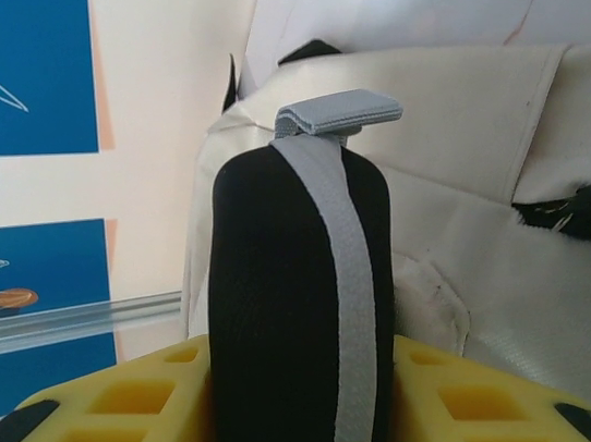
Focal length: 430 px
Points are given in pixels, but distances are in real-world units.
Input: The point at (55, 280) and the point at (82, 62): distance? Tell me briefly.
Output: Best guess: 38.3 cm.
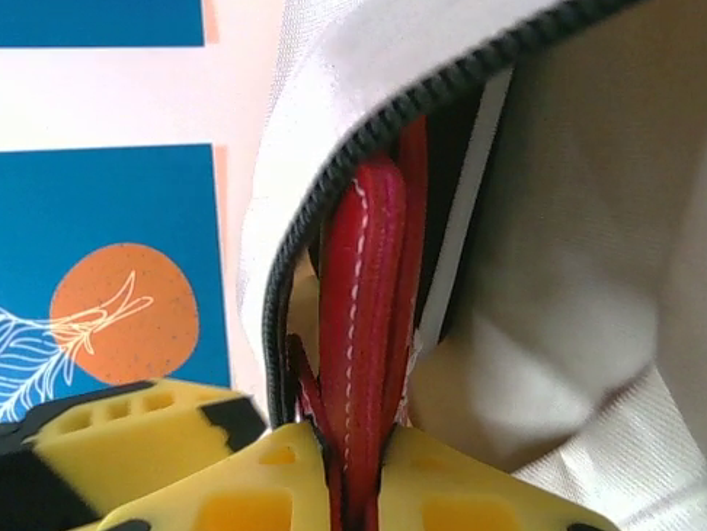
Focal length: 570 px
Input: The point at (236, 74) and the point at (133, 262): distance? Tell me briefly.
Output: Best guess: 24.0 cm.
